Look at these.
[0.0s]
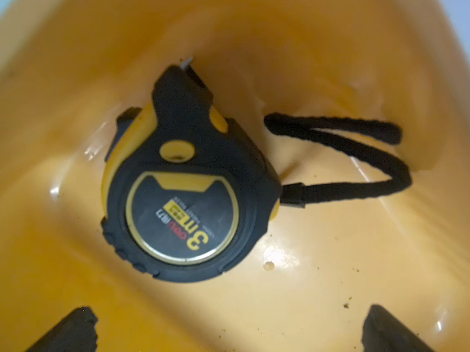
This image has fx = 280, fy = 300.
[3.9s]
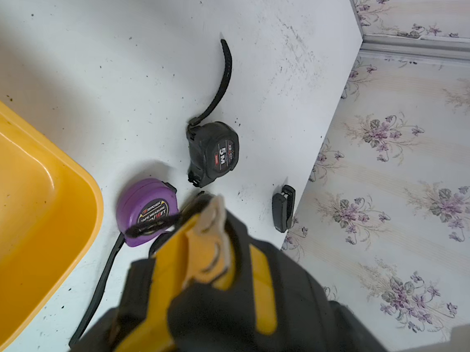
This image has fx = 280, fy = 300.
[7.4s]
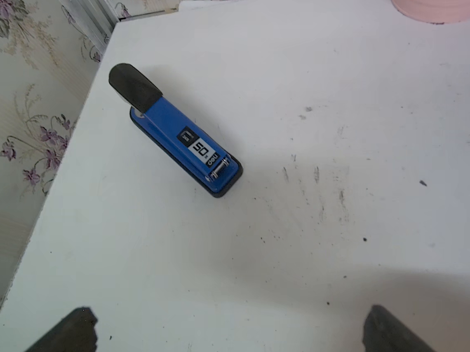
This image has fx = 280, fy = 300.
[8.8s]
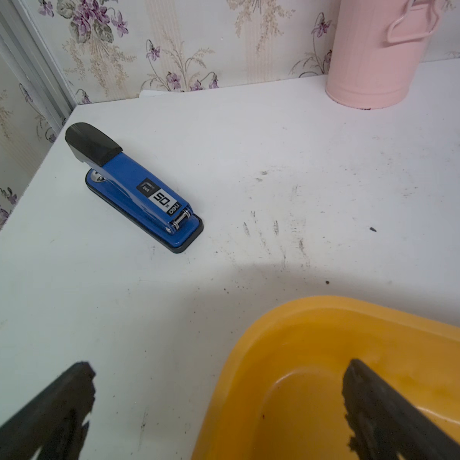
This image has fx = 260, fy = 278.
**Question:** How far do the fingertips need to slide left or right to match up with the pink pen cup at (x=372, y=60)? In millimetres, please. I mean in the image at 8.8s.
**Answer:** About 151 millimeters to the right, I think.

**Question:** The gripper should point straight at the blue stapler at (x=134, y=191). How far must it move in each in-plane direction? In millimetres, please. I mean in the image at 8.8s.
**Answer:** Slide 68 millimeters to the left and 19 millimeters up.

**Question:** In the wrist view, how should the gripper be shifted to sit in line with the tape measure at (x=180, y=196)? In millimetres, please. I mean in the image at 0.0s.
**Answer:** Approximately 18 millimeters to the left and 34 millimeters up.

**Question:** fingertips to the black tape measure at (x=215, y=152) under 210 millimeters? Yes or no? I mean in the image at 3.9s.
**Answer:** No

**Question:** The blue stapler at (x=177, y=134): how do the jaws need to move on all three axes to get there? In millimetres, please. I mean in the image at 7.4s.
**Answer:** Travel 44 millimeters to the left, 4 millimeters up and 154 millimeters forward.

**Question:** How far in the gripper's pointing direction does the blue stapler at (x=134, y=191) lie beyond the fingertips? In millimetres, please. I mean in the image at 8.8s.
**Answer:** That'd be 133 millimeters.

